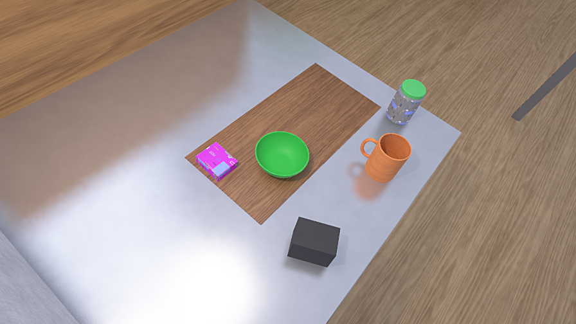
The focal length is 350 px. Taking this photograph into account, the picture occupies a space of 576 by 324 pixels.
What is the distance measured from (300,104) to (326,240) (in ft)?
1.602

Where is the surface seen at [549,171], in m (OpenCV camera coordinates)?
(1.708, 0.061, 2.309)

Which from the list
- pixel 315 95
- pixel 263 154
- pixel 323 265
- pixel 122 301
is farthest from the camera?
pixel 315 95

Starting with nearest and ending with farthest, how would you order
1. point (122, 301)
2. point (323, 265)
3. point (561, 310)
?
point (122, 301) < point (323, 265) < point (561, 310)

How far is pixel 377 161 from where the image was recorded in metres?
0.945

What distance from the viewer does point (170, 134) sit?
0.983 meters

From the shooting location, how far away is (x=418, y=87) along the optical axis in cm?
104.7

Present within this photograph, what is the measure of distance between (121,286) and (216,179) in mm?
322

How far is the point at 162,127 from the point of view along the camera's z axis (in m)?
0.991

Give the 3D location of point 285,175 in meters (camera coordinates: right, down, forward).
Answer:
(-0.007, 0.035, 0.897)

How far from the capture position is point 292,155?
990mm

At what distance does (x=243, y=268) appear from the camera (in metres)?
0.806

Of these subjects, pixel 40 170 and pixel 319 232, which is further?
pixel 40 170

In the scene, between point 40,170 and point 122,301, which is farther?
point 40,170

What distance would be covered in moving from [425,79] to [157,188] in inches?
91.64

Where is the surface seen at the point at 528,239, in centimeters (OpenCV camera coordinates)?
(135.9, 43.7, 199.3)

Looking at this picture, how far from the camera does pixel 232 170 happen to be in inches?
36.93

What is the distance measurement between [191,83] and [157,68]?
12.3 cm

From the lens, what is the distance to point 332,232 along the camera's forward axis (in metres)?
0.797

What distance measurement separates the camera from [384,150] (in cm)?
101.3

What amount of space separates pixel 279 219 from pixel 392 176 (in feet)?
1.112

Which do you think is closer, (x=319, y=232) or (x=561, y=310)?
(x=319, y=232)

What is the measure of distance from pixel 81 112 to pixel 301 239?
0.708 meters
